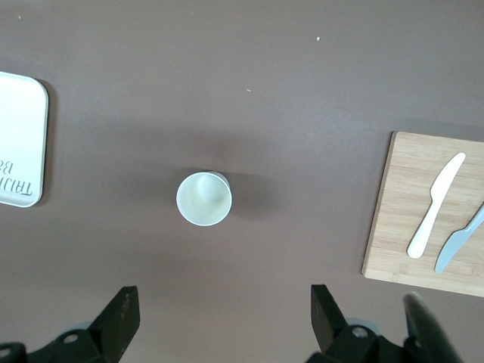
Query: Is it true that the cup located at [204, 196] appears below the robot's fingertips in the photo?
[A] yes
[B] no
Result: [B] no
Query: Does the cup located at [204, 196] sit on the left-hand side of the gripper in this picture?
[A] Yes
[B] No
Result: [A] Yes
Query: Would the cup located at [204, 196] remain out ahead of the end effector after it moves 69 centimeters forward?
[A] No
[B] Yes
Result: [A] No
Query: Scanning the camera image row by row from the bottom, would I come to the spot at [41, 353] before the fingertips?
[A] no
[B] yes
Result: [B] yes
